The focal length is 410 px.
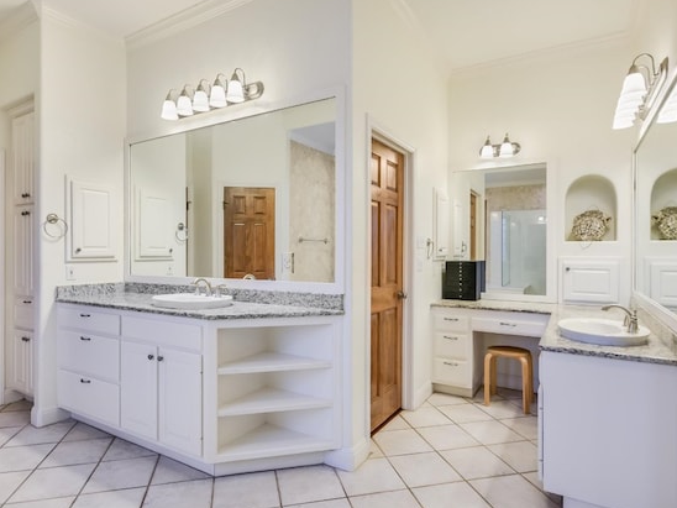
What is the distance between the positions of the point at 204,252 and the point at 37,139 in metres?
1.36

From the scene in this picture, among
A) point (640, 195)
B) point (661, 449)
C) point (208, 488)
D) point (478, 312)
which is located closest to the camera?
point (661, 449)

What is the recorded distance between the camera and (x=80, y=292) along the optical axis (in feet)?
9.81

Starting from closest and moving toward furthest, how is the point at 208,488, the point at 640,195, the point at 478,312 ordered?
the point at 208,488 < the point at 640,195 < the point at 478,312

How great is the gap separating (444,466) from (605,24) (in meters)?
3.21

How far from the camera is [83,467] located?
227cm

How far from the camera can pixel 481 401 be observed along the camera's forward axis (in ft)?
10.9

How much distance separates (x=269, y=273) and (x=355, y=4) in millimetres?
1624

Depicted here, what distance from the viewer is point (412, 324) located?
309cm

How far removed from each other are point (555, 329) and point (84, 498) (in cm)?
257

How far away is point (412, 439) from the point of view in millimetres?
2644

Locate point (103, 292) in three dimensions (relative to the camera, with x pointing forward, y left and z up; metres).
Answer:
(3.13, 1.80, -0.29)

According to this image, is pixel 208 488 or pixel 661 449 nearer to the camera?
pixel 661 449

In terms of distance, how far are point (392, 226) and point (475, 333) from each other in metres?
1.25

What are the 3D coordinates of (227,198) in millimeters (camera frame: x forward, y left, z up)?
(2835, 764, 384)

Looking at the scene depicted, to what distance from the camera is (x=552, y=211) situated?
11.2ft

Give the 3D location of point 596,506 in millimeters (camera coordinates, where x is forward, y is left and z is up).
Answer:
(1831, -1131, -1108)

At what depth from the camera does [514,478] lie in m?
2.20

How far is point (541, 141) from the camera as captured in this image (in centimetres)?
347

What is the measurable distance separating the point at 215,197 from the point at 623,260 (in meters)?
3.05

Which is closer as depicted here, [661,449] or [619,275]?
[661,449]

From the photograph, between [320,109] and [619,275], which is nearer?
[320,109]

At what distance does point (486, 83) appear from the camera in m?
3.69
